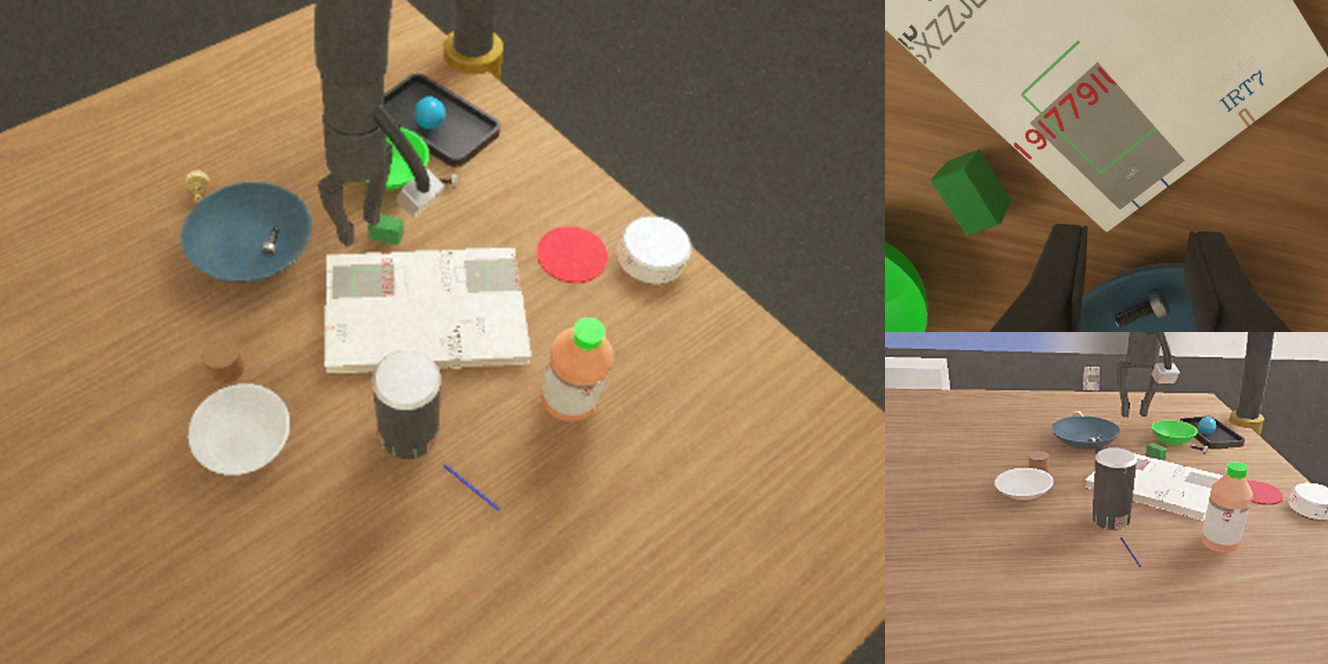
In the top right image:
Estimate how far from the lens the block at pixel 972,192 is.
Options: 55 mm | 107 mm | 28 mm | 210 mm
210 mm
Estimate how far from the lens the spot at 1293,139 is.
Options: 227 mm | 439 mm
227 mm
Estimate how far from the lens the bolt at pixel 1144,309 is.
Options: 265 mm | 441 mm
265 mm
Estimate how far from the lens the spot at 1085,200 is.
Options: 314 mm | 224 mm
224 mm
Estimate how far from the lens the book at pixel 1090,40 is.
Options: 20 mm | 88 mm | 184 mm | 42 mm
184 mm
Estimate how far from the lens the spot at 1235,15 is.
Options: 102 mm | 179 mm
179 mm
